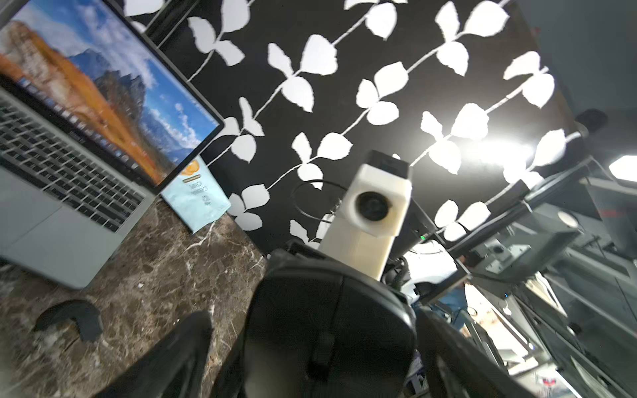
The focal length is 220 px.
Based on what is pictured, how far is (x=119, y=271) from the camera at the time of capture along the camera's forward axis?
1.095ft

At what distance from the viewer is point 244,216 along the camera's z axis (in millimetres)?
739

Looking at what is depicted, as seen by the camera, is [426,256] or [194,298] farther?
[194,298]

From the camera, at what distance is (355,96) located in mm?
636

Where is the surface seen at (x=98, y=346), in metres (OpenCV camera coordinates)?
(-0.257, 0.172, 0.266)

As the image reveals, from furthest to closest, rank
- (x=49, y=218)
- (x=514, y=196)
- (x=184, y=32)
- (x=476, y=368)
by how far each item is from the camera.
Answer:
(x=514, y=196), (x=184, y=32), (x=49, y=218), (x=476, y=368)

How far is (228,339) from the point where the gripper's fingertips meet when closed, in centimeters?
41.1

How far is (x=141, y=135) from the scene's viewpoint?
16.36 inches

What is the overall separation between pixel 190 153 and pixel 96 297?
26.1 cm

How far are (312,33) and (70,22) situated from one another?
0.485 m

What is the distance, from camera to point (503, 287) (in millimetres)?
585

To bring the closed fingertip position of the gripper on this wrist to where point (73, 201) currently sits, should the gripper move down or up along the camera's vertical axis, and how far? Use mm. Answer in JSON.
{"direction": "up", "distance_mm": 39}

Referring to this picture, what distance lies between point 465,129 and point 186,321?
769mm

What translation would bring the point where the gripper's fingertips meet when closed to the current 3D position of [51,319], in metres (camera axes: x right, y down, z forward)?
(-0.290, 0.082, 0.152)

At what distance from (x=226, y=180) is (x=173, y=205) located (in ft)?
0.796

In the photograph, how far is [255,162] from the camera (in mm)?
699

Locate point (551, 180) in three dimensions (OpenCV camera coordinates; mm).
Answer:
(708, -34, 658)

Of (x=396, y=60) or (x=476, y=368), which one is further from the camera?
(x=396, y=60)

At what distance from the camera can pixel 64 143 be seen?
365mm

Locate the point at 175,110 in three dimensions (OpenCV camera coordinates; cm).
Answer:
(-25.8, -14.5, 41.9)

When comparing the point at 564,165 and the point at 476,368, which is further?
the point at 564,165

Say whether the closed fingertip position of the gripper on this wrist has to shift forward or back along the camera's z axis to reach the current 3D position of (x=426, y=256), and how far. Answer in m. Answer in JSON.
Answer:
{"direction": "forward", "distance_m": 0.272}

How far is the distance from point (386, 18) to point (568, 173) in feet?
2.185

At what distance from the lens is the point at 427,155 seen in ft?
2.170

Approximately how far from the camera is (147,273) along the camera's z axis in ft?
1.196

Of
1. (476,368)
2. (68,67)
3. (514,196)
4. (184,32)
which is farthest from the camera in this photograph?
(514,196)

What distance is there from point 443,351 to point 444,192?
27.73 inches
